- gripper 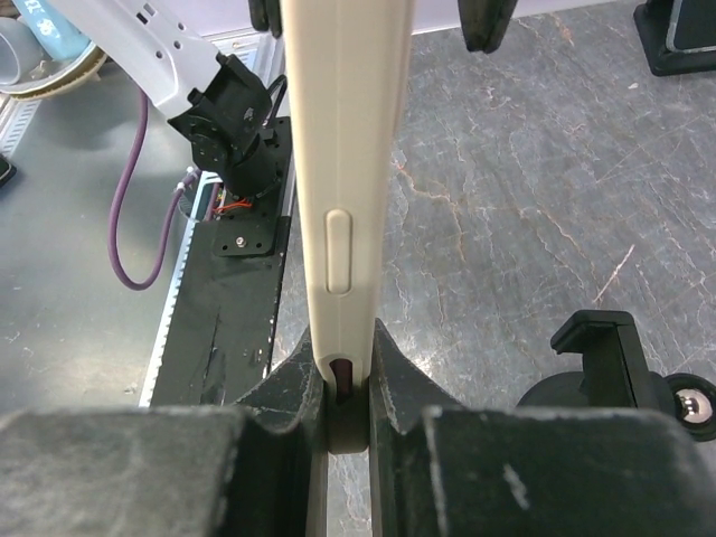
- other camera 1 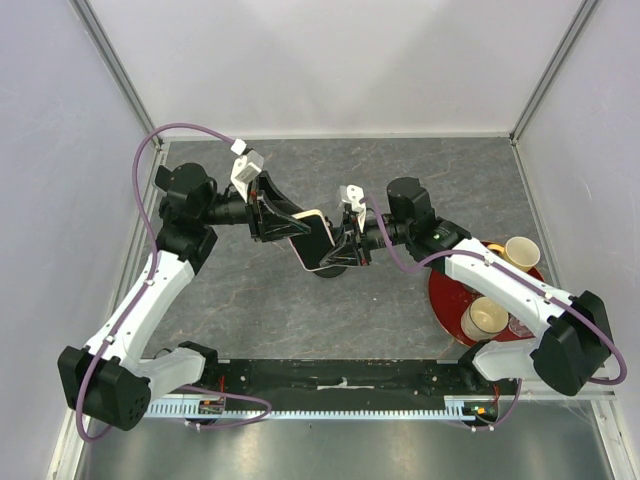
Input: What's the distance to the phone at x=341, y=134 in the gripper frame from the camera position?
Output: 6 cm.
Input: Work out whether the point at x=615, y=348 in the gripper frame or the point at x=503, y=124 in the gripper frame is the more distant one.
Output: The point at x=503, y=124 in the gripper frame.
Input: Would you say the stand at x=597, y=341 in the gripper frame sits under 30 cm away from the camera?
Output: Yes.
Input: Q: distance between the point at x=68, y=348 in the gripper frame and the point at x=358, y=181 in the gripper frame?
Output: 52 cm.
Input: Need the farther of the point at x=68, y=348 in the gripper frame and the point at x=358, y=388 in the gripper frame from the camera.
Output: The point at x=68, y=348 in the gripper frame.
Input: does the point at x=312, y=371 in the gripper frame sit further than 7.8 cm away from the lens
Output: Yes.
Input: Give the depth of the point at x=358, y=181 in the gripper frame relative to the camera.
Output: 6 cm.
